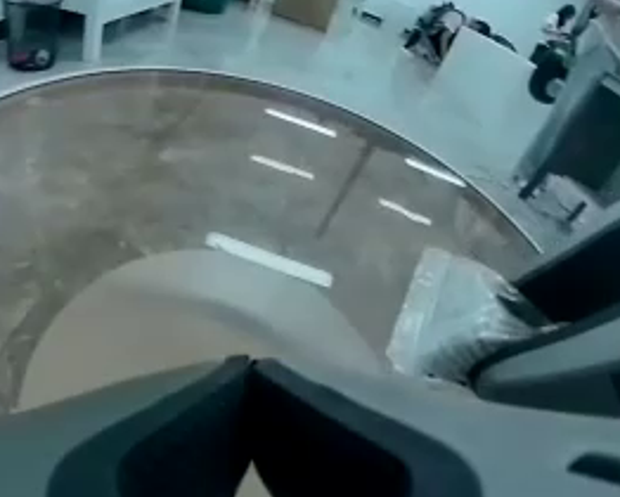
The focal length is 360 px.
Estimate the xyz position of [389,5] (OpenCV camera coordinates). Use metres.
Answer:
(1.394, -3.783, 4.899)

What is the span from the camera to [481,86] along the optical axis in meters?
2.62

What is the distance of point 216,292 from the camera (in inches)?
19.13

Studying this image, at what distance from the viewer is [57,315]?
0.36 meters

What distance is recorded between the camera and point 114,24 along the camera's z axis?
1519 mm

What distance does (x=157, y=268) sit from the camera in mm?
463

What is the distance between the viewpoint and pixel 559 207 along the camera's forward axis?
1.97 m

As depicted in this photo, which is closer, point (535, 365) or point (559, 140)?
point (535, 365)

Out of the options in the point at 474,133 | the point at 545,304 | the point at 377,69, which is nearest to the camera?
the point at 545,304

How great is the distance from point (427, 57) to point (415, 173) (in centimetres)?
430.6

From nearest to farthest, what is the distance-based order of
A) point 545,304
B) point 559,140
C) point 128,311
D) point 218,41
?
point 545,304, point 128,311, point 559,140, point 218,41

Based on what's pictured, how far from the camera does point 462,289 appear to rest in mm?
167

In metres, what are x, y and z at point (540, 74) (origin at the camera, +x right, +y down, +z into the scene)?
(1.407, -0.964, 1.828)

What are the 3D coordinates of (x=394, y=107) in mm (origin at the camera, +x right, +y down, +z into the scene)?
(525, -831, 2044)

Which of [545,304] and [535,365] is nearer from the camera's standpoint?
[535,365]

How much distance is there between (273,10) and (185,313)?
133.22 inches

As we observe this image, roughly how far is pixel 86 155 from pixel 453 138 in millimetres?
2111

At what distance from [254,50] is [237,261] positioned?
1.83 metres

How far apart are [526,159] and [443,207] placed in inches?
68.79

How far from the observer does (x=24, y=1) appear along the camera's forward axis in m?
0.80

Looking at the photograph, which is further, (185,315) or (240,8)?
(240,8)

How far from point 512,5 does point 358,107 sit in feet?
17.10

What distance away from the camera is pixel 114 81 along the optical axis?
0.995ft
